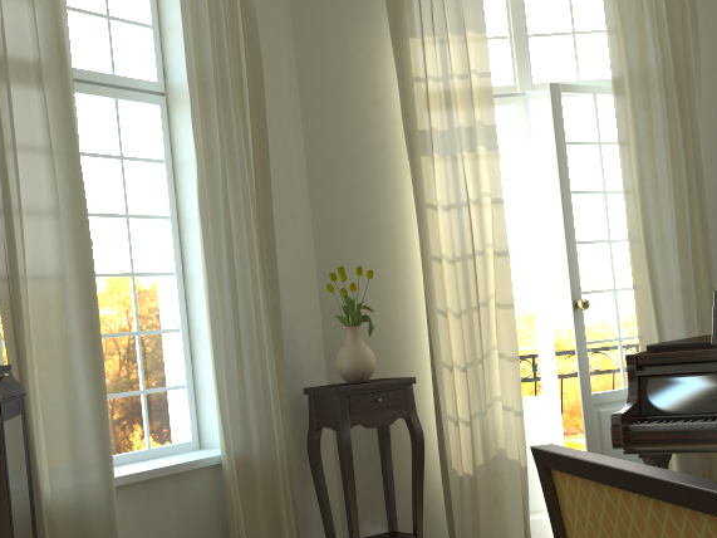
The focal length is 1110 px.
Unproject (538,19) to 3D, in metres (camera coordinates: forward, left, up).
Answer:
(6.83, -1.08, 1.50)

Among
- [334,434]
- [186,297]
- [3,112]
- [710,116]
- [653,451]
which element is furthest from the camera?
[710,116]

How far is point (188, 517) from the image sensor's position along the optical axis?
16.8 feet

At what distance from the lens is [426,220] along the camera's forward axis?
6151mm

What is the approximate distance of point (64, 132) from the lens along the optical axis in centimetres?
451

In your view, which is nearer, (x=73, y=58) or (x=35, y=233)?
(x=35, y=233)

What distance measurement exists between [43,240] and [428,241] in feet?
7.83

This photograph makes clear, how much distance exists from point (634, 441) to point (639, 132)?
2089 mm

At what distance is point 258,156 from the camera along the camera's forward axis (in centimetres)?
559

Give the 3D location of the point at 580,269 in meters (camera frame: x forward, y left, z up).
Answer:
(6.48, -1.28, -0.01)

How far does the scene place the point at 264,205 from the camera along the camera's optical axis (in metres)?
5.58

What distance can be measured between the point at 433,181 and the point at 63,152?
7.45ft

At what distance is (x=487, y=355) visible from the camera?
6.16 meters

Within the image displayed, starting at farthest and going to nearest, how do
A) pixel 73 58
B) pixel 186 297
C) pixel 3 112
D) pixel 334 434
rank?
pixel 334 434 > pixel 186 297 > pixel 73 58 > pixel 3 112

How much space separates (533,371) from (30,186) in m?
3.38

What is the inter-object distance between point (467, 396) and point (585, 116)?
1.85 metres

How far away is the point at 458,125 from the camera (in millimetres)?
6196

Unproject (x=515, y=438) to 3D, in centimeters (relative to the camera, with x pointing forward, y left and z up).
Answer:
(612, -86, -93)

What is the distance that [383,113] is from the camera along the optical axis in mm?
6291

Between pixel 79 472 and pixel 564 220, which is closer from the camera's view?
pixel 79 472

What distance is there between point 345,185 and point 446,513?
74.3 inches

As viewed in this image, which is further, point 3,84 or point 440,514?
point 440,514

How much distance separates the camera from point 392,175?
6273 mm
